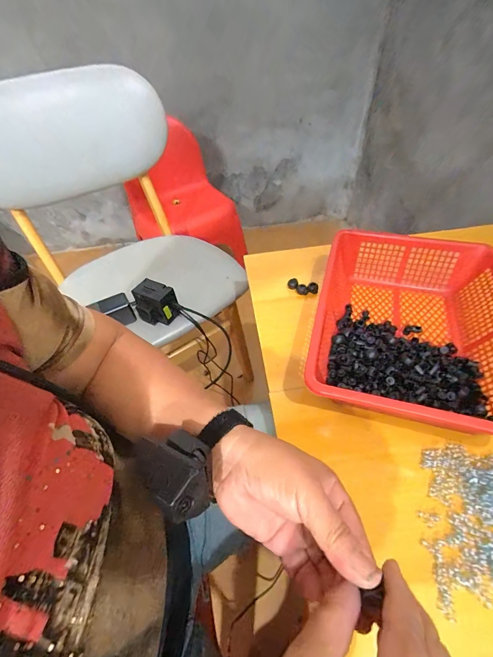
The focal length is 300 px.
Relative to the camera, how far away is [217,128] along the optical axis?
1.23 metres

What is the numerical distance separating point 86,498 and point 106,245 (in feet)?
4.92

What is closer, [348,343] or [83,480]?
[83,480]

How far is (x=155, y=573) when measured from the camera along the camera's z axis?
215 mm

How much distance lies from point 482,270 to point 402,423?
25.3 cm

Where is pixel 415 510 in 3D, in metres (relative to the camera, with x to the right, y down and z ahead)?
(0.161, 0.174, 0.283)

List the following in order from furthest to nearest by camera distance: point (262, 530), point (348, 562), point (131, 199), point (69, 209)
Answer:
point (69, 209), point (131, 199), point (262, 530), point (348, 562)

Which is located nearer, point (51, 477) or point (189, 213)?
point (51, 477)

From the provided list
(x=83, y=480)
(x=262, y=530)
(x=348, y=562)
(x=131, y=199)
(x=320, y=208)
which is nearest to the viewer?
(x=348, y=562)

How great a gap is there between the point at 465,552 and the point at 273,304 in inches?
14.12

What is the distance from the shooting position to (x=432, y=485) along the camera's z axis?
0.29 metres

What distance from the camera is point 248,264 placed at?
0.55 metres

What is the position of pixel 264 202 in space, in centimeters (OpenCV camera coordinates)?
(9.1, -62.7, 148.2)

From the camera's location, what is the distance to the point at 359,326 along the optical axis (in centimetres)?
42.1

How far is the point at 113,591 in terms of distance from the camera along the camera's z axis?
0.19 metres

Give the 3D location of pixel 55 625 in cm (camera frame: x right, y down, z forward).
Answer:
(-10.1, 15.7, 15.7)

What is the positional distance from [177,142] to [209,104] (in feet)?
0.90

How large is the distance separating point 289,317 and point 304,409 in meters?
0.15

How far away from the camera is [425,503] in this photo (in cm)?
28.7

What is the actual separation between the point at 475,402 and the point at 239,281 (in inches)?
19.31

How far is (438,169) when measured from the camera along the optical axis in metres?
0.94

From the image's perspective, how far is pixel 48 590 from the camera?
0.16 metres
